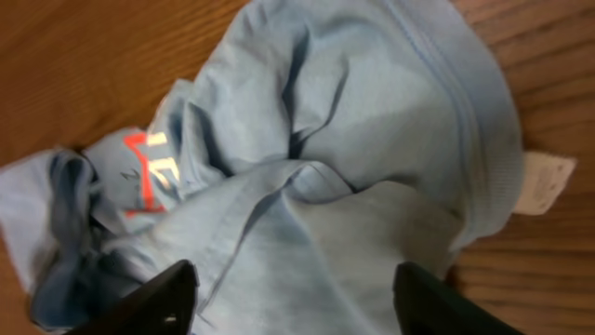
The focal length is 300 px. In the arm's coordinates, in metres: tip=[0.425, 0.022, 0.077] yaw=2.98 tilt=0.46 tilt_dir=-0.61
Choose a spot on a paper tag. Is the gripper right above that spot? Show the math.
Paper tag: at (548, 167)
Spot straight below the gripper: (333, 225)
Offset right in the picture ≈ 0.083 m
Offset up in the picture ≈ 0.026 m
Picture right, in the arm's axes = (cos(yaw), sin(yaw)) = (cos(2.98), sin(2.98)) = (-0.987, 0.161)
Picture up, in the arm's axes = (-sin(yaw), cos(yaw)) = (-0.161, -0.987)
Move = offset right · picture right + offset up · picture up = 0.083 · (-0.987, 0.161) + 0.026 · (-0.161, -0.987) = (-0.086, -0.012) m
Goal = tip + move = (0.425, 0.022) + (-0.086, -0.012) = (0.339, 0.010) m
Distance to move = √((-0.086)² + (-0.012)²) = 0.087 m
Lined up (within 0.02 m)? 0.087 ≥ 0.02, so no
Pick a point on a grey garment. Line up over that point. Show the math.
Grey garment: at (321, 166)
Spot straight below the gripper: (333, 225)
Offset right in the picture ≈ -0.016 m
Offset up in the picture ≈ 0.019 m
Picture right, in the arm's axes = (cos(yaw), sin(yaw)) = (cos(2.98), sin(2.98)) = (-0.987, 0.161)
Picture up, in the arm's axes = (-sin(yaw), cos(yaw)) = (-0.161, -0.987)
Move = offset right · picture right + offset up · picture up = -0.016 · (-0.987, 0.161) + 0.019 · (-0.161, -0.987) = (0.013, -0.021) m
Goal = tip + move = (0.425, 0.022) + (0.013, -0.021) = (0.438, 0.001) m
Distance to move = √(0.013² + (-0.021)²) = 0.025 m
Lined up before the move (within 0.02 m)? 0.025 ≥ 0.02, so no
